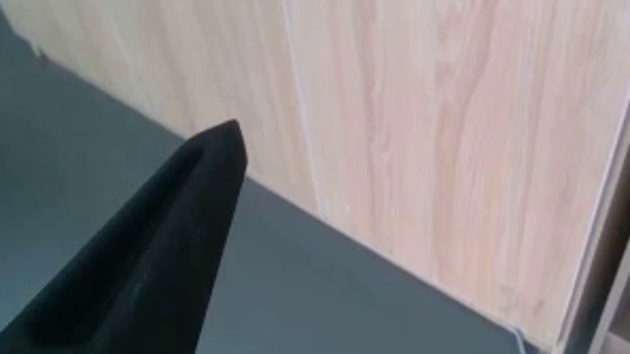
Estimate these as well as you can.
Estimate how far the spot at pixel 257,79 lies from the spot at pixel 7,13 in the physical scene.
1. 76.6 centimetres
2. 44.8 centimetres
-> 1
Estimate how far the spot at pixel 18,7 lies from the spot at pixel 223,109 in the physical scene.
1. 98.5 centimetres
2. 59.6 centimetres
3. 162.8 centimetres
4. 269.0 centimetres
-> 2
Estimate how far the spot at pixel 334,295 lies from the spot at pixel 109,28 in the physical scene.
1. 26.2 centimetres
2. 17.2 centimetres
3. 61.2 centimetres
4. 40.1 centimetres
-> 3
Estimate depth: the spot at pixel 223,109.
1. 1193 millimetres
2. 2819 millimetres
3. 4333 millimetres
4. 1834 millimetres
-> 1
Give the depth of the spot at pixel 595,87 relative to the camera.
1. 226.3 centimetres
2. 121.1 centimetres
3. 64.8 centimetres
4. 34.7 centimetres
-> 3
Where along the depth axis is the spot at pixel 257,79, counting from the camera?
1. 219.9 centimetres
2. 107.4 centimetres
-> 2
